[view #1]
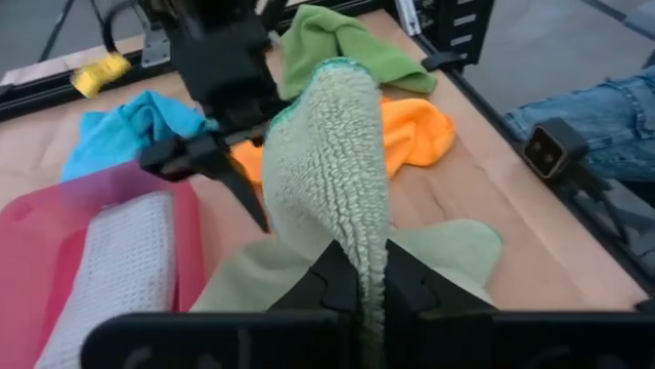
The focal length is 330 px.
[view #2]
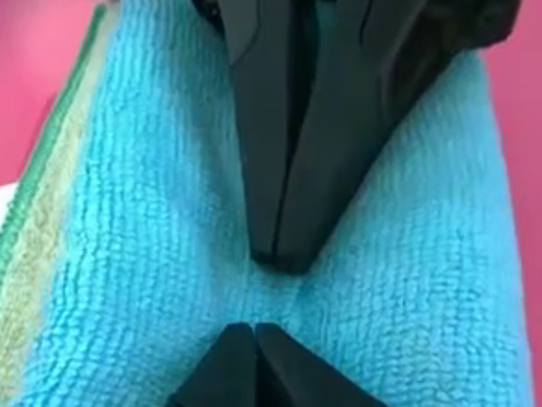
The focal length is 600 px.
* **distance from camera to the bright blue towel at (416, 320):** 10 centimetres
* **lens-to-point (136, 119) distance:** 12 centimetres
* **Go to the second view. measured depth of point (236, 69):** 12 centimetres
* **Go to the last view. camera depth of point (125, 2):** 14 centimetres
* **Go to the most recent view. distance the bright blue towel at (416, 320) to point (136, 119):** 7 centimetres
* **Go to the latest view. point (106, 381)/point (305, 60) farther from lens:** Point (305, 60)
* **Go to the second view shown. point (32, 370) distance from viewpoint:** 9 centimetres
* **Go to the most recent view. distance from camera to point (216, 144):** 13 centimetres
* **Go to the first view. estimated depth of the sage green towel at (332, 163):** 10 centimetres
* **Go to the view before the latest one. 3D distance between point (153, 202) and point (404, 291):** 36 centimetres
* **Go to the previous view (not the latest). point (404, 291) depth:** 7 centimetres
